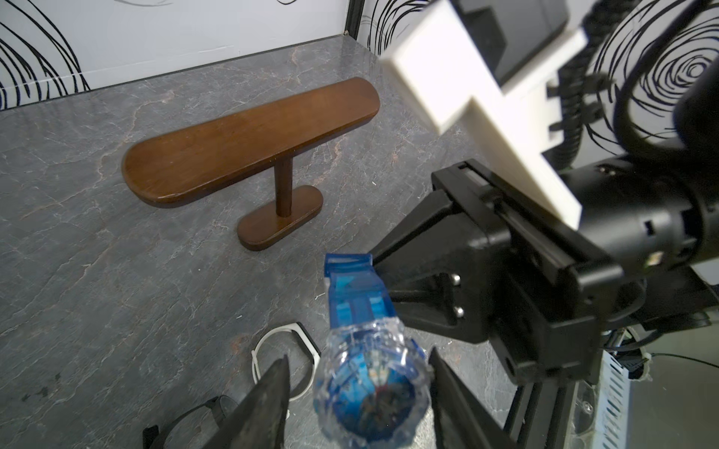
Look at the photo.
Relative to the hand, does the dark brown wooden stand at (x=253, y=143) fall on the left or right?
left
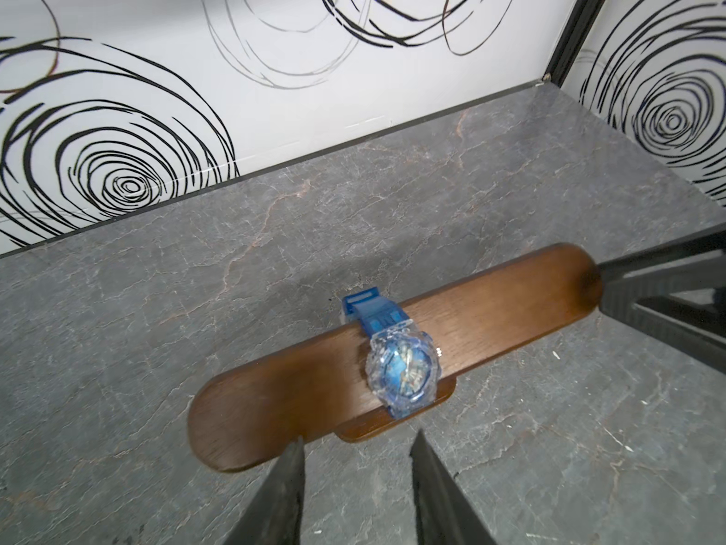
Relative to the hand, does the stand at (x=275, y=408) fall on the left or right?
left
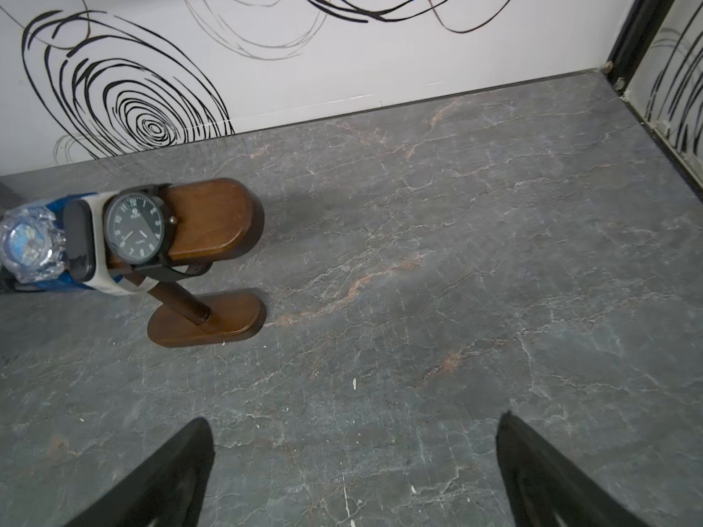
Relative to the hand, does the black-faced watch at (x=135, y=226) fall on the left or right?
left
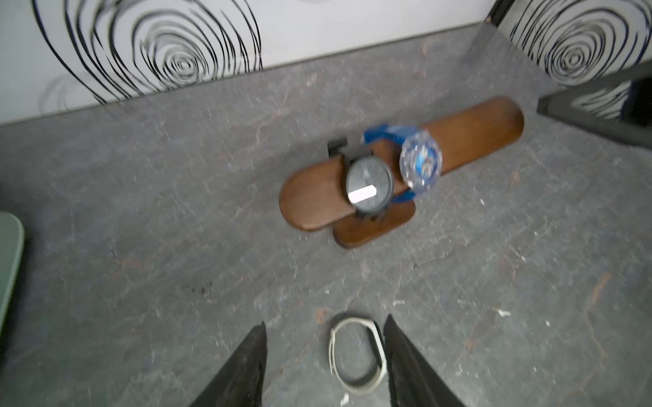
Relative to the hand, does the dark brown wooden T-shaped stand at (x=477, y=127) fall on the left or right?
right
